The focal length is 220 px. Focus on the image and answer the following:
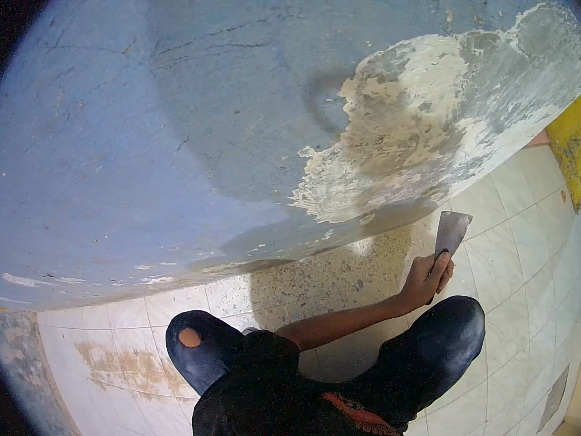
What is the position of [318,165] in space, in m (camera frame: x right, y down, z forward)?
(0.021, -0.041, 0.167)

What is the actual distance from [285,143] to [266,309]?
623mm

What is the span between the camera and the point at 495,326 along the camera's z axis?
514 mm

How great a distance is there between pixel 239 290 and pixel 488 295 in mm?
921

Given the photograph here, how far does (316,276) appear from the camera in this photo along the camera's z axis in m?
0.665

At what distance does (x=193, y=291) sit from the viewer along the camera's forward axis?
0.707 meters

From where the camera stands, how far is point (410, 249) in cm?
64.8

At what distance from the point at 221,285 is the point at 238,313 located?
10.8cm

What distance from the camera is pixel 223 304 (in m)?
0.680

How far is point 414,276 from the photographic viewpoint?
1.045 feet

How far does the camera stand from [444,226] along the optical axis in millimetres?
265

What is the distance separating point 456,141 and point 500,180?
37.40 inches

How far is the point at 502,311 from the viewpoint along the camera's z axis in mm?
528

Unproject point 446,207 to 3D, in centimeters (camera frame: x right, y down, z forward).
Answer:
(57.2, -4.3, 68.1)

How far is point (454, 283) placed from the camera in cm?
60.5

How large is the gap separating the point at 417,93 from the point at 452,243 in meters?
0.266

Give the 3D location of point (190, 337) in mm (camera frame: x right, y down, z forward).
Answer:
(-147, 168, 264)
